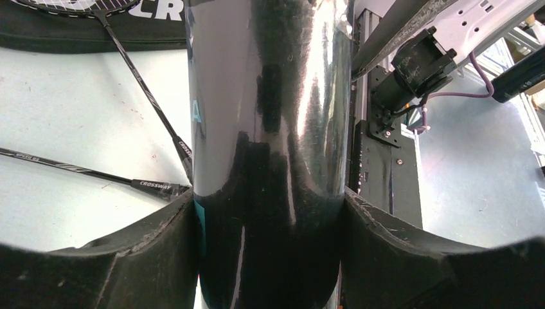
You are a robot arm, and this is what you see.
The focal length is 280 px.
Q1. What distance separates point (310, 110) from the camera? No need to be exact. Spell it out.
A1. Four inches

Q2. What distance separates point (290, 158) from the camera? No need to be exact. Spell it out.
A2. Four inches

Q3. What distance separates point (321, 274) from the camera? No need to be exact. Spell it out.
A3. Four inches

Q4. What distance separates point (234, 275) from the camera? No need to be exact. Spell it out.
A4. Four inches

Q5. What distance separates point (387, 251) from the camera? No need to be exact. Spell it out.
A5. Three inches

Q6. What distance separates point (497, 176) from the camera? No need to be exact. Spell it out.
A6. Twenty-three inches

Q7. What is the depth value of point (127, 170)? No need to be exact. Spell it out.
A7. Twelve inches

